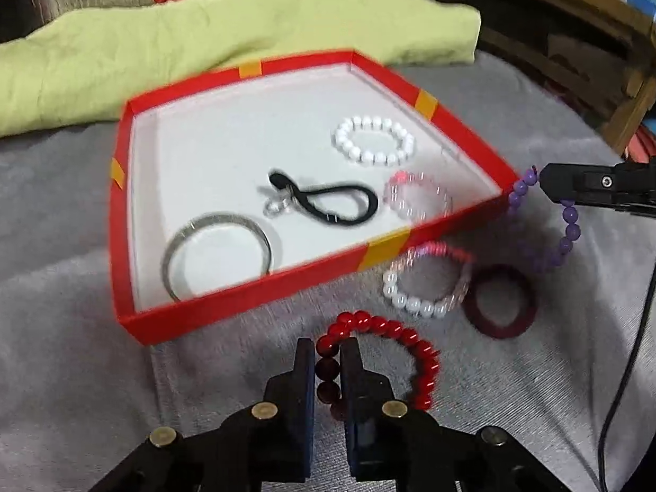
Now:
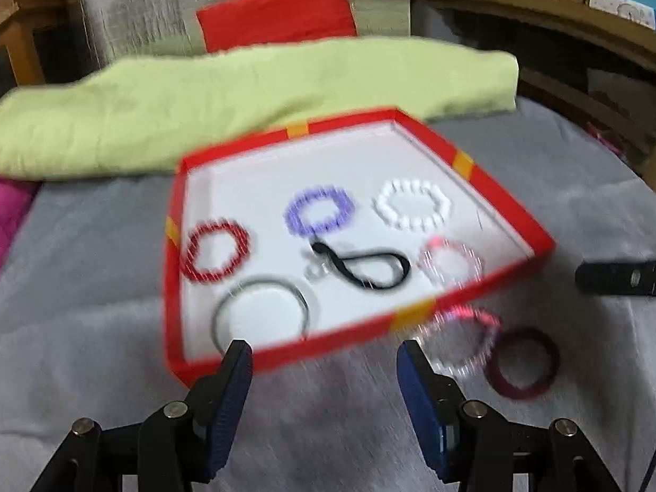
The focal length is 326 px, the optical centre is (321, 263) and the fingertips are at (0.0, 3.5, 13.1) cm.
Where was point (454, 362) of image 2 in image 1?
[430, 299]
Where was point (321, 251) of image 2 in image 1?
[281, 186]
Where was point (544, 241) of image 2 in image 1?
[510, 179]
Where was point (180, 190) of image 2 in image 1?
[126, 132]
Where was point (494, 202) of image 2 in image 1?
[459, 141]
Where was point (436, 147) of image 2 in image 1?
[396, 88]
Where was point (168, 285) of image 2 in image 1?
[113, 232]
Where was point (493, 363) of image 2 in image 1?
[471, 299]
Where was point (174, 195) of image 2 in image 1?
[120, 137]
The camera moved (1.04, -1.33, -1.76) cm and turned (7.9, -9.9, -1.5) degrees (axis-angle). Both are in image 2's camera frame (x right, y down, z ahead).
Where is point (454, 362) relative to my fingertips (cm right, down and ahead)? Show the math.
In image 1: (430, 299)
Lens distortion: too large to triangulate
Depth ≈ 17.1 cm
Right of the camera ≈ 7.7 cm
Down from the camera ≈ 5.7 cm
From the fingertips = (right, down, depth) - fingertips = (7.7, 5.7, 17.1) - (0.0, 3.5, 13.1) = (7.7, 2.2, 4.0) cm
Between the fingers? no
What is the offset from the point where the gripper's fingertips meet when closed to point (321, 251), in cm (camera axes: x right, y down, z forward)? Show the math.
In image 1: (281, 186)
Lens distortion: too large to triangulate
Depth ≈ 21.3 cm
Right of the camera = (x - centre x) · depth / focal length = (321 - 321) · 21.3 / 326 = 0.0 cm
Down from the camera = (y - centre y) · depth / focal length = (251 - 263) · 21.3 / 326 = -0.8 cm
From the fingertips = (right, down, depth) - fingertips = (0.0, -0.8, 21.3) - (0.0, 3.5, 13.1) = (0.0, -4.3, 8.2) cm
Between the fingers? no
